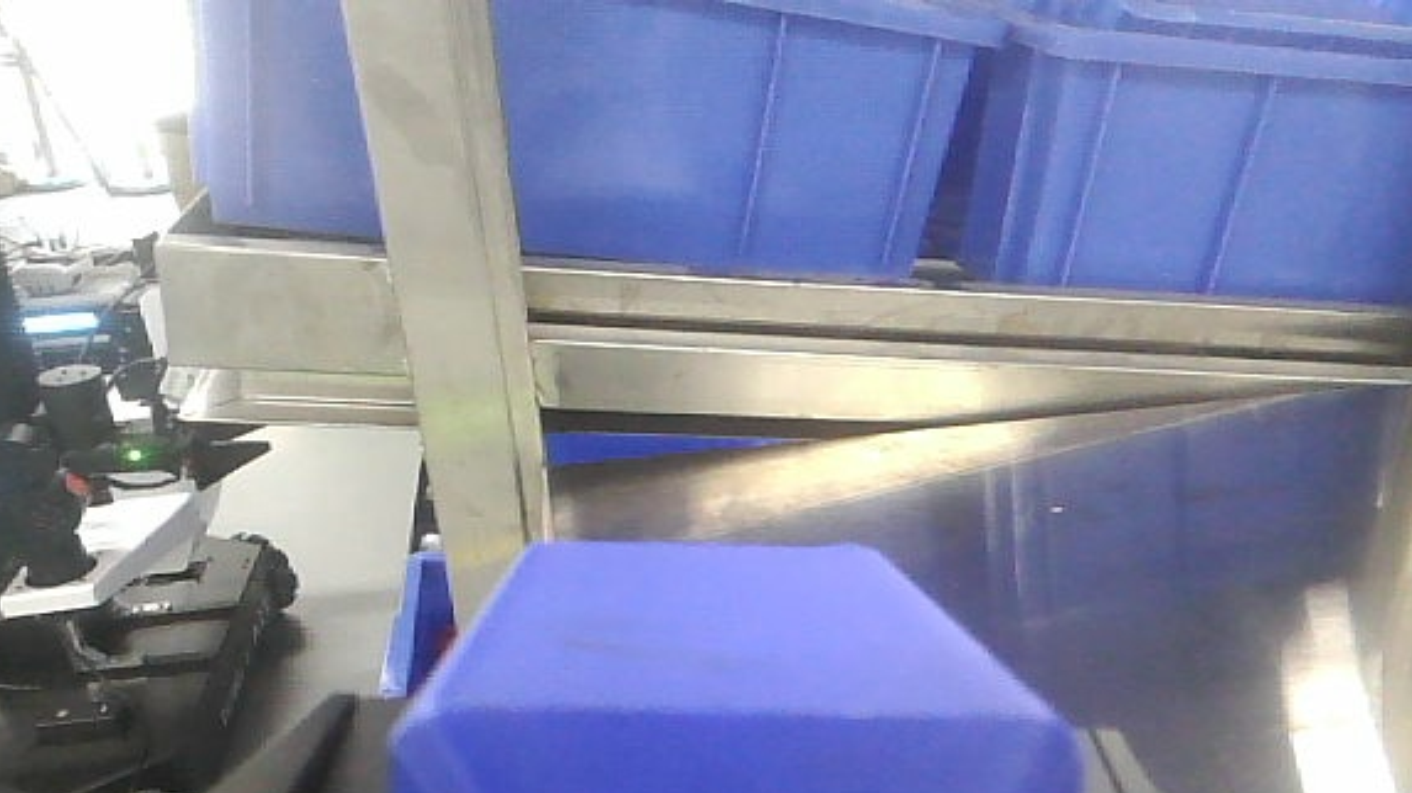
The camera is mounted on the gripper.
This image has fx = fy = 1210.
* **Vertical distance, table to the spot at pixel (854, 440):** 0 millimeters
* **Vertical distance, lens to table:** 285 millimeters
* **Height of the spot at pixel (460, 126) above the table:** 181 millimeters
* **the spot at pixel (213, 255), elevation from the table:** 115 millimeters
